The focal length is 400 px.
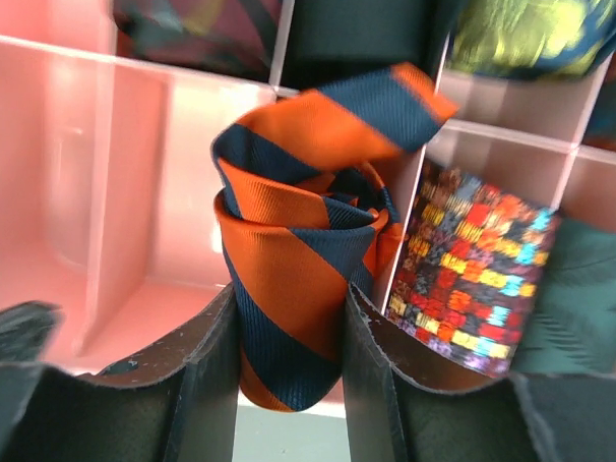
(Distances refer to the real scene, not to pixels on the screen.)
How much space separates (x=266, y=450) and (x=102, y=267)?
17.2 centimetres

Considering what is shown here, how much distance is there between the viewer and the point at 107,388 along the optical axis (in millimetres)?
43

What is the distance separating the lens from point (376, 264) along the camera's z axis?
0.15 meters

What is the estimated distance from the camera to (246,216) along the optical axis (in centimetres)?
11.3

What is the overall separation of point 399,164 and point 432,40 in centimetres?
4.4

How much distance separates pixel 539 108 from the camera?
0.18 metres

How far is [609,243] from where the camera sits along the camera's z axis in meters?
0.15

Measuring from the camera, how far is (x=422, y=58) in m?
0.14

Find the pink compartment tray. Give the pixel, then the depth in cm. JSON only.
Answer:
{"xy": [131, 200], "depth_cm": 18.3}

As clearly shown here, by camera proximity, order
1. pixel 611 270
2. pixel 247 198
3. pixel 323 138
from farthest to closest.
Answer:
pixel 611 270 → pixel 323 138 → pixel 247 198

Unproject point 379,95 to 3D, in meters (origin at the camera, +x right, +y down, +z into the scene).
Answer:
(0.024, -0.045, 0.135)

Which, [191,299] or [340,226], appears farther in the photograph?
[191,299]

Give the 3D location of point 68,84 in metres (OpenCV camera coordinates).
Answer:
(-0.121, -0.074, 0.201)

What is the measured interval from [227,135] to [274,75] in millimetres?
33

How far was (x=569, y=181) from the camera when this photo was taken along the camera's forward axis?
0.761 feet

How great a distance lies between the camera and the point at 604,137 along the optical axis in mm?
153

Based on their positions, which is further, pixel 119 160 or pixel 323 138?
pixel 119 160

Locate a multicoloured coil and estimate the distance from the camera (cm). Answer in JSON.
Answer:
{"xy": [476, 282], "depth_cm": 14.9}

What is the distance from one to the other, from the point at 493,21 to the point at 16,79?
8.47 inches
